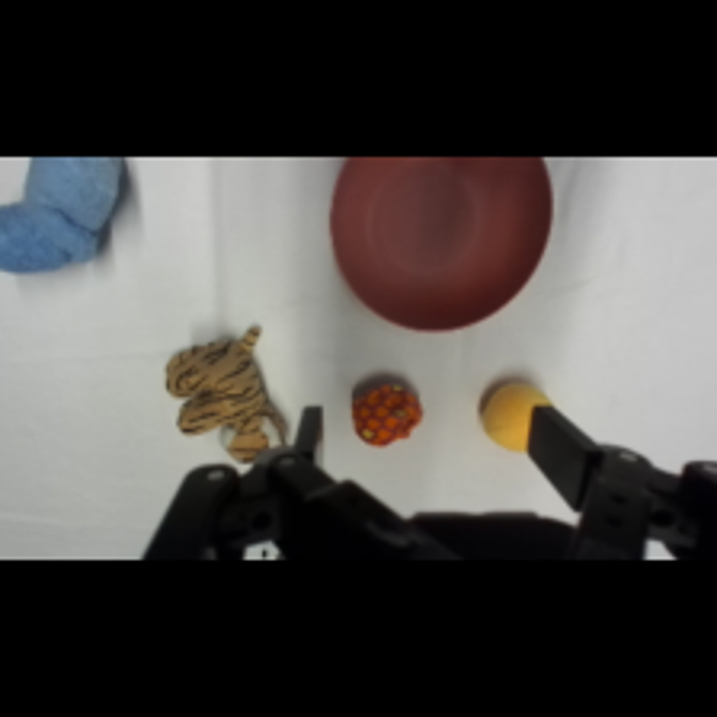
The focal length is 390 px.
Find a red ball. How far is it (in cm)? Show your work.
Position in the image: (385, 411)
Edges: (357, 431), (417, 401)
Size in pixels = √((417 − 357)² + (431 − 401)²) = 67 px
True size ≈ 6.6 cm
Distance = focal length × true size ÷ size in pixels = 390 × 6.6 ÷ 67 = 38.4 cm
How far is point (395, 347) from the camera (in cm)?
40.3
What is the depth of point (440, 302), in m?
0.364
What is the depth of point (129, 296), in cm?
39.0
